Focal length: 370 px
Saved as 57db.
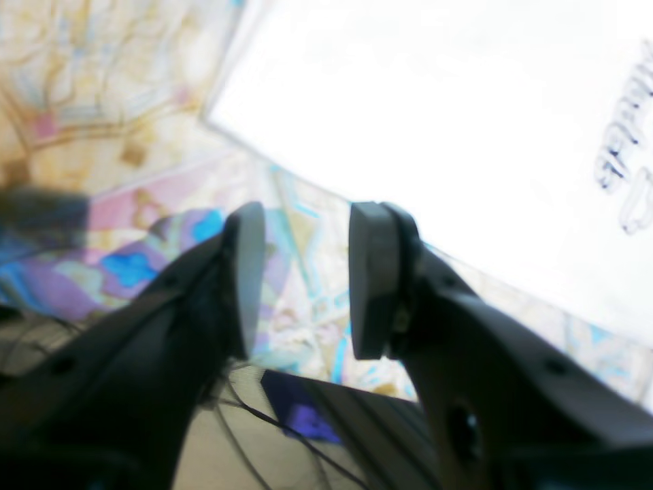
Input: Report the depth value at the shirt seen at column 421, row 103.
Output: 7.4 inches.
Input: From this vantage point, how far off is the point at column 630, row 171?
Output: 11.2 inches.
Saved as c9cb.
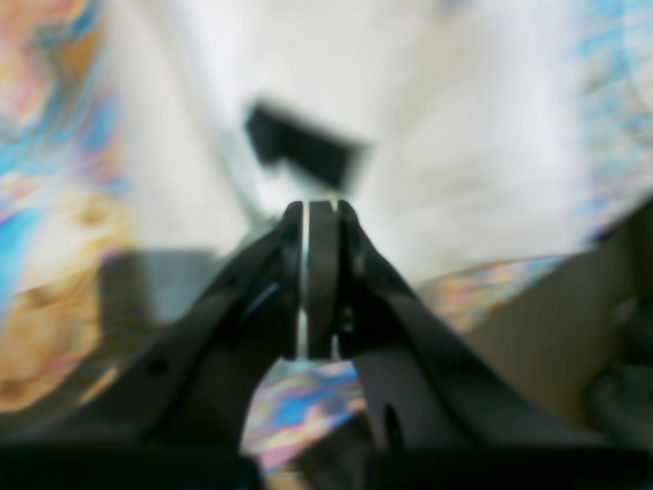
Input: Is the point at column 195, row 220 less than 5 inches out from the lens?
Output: No.
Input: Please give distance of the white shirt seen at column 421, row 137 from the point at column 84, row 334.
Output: 7.9 inches.
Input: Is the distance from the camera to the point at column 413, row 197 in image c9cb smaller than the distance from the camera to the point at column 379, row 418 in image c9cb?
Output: No.
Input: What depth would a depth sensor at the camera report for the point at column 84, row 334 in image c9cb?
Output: 5.7 inches.
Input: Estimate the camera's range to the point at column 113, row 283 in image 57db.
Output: 5.4 inches.
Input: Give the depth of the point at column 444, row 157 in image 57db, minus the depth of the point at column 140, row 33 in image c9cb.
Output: 1.7 inches.
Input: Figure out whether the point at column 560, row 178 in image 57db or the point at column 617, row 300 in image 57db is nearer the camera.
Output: The point at column 560, row 178 in image 57db.
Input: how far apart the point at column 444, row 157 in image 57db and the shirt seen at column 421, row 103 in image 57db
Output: 1.2 inches.
